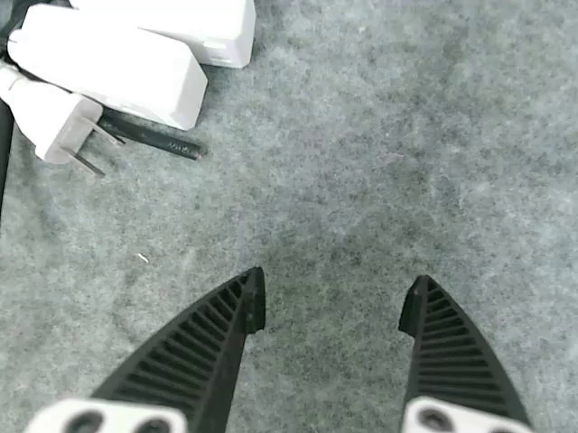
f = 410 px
**Question:** What is the depth value of the two-prong plug at (53, 122)?
**Answer:** 127 millimetres.

**Question:** Looking at this photo, what's the depth of the spot at (6, 350)?
**Answer:** 135 millimetres.

**Question:** What depth does the camera see the spot at (58, 176) at?
**Answer:** 141 millimetres.

**Question:** depth check: the spot at (193, 78) beyond the spot at (501, 382)? (Y/N)
**Answer:** Y.

